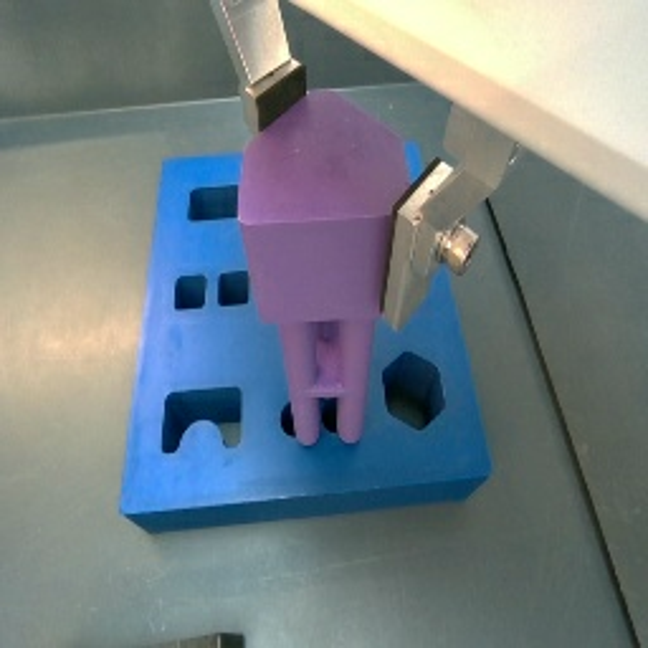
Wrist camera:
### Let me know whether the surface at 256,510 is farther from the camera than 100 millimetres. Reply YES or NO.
YES

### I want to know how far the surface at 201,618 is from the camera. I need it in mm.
250 millimetres

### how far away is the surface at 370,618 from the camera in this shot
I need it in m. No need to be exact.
0.25 metres

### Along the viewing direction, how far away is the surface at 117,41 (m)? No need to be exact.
0.40 metres

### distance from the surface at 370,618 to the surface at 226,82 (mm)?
420 millimetres

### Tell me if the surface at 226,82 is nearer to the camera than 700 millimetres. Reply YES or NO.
YES

